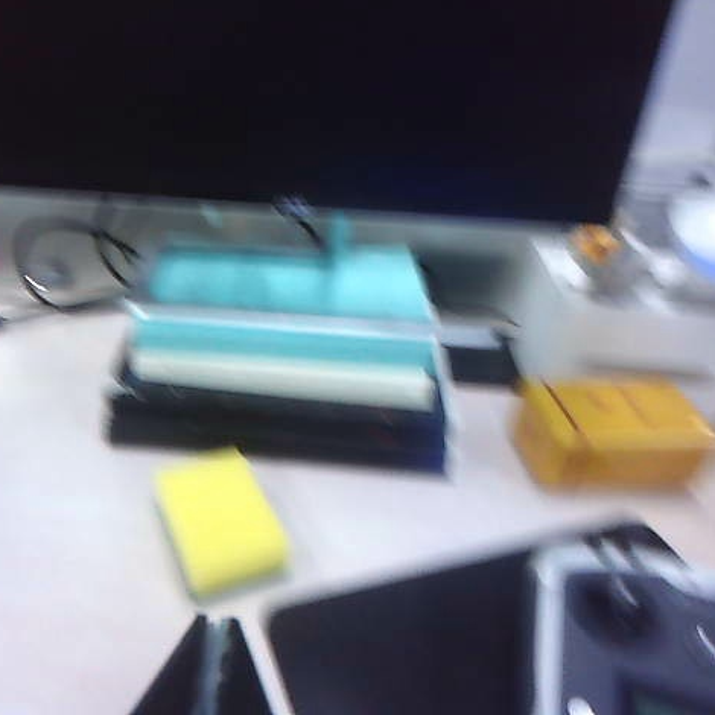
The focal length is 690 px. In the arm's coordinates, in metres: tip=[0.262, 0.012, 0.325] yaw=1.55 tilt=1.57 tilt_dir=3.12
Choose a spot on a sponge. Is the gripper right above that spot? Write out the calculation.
Sponge: pixel (228, 536)
Where the gripper would land: below the picture
Error right in the picture ≈ -0.023 m
Error up in the picture ≈ 0.291 m
Picture right, in the arm's axes = (cos(yaw), sin(yaw)) = (cos(1.55), sin(1.55)) = (0.021, 1.000)
Picture up, in the arm's axes = (-sin(yaw), cos(yaw)) = (-1.000, 0.021)
Move = error right · picture right + error up · picture up = -0.023 · (0.021, 1.000) + 0.291 · (-1.000, 0.021) = (-0.291, -0.017) m
New position = tip + move = (0.262, 0.012) + (-0.291, -0.017) = (-0.029, -0.005) m
Length of the move = √((-0.291)² + (-0.017)²) = 0.291 m
Lined up (within 0.02 m)? 0.291 ≥ 0.02, so no
